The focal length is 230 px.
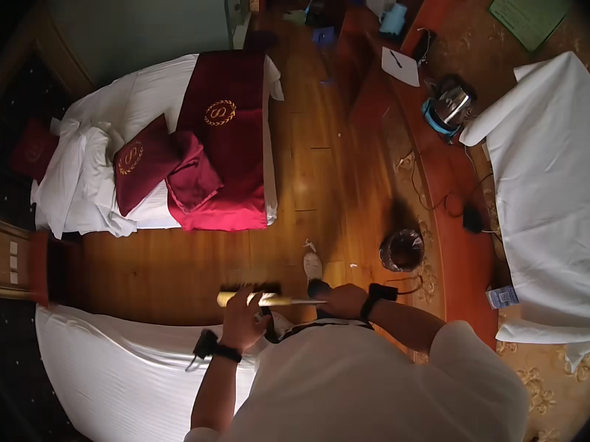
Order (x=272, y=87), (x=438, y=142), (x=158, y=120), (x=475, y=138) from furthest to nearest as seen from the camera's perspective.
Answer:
1. (x=272, y=87)
2. (x=158, y=120)
3. (x=438, y=142)
4. (x=475, y=138)

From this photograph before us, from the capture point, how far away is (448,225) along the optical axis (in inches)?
27.77

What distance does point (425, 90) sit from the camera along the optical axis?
826mm

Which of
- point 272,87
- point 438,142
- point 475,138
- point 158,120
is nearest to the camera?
point 475,138

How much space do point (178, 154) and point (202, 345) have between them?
0.900m

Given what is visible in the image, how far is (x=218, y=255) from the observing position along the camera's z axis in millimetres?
1413

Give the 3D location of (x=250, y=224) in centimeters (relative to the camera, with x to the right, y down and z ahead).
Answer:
(-23.2, 1.8, 116.3)

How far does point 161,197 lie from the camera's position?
102.0 centimetres

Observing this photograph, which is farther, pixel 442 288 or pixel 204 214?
pixel 204 214

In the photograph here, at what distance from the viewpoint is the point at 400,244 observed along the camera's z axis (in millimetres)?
1271

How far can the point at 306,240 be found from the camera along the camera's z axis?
144.3 cm

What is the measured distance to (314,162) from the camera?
61.79 inches

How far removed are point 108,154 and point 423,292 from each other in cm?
202.9

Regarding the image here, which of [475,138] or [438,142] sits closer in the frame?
[475,138]

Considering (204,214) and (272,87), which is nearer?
(204,214)

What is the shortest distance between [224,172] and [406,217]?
1132 mm

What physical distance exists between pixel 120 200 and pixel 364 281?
1.536 meters

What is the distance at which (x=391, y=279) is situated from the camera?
1.350 metres

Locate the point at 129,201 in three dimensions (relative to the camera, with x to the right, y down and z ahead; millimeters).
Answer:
(-886, -100, 972)

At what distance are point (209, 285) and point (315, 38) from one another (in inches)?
96.96

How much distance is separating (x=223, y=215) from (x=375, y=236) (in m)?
0.974

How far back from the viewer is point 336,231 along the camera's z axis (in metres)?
1.468

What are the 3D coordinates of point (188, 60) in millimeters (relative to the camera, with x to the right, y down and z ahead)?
(-772, -1126, 1178)
